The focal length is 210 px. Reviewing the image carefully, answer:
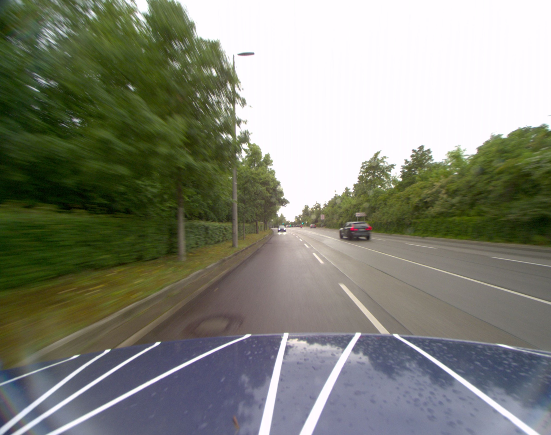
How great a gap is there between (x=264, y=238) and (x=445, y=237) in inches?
602

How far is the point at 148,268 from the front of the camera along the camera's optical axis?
626cm

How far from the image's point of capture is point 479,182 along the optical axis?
1402cm

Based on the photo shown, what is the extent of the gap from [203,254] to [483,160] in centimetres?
1811

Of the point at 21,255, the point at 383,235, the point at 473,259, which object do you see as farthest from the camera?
the point at 383,235

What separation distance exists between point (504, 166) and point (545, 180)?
2.40 meters

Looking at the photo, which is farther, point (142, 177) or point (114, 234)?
point (142, 177)

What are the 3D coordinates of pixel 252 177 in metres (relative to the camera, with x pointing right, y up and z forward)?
(-1.76, 3.19, 17.51)

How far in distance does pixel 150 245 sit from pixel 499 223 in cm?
1680

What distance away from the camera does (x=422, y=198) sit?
19139 millimetres

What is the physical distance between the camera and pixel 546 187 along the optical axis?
8.92 m

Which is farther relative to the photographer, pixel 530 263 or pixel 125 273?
pixel 530 263

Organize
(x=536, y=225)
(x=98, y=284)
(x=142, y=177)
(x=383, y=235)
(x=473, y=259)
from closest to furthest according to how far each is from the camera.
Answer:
(x=98, y=284) → (x=142, y=177) → (x=473, y=259) → (x=536, y=225) → (x=383, y=235)

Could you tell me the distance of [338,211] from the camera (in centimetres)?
5172

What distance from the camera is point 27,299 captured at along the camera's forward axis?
11.8 feet

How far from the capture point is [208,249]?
10875 millimetres

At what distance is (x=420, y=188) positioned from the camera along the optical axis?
20367mm

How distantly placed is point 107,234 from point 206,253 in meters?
4.64

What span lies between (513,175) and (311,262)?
39.5ft

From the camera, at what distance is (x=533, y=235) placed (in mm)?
9467

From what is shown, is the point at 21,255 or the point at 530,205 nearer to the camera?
the point at 21,255

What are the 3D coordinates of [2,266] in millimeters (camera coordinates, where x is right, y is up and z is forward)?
(-4001, -733, 3345)

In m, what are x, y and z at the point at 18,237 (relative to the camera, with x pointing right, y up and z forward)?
(-3.90, -0.31, 3.48)
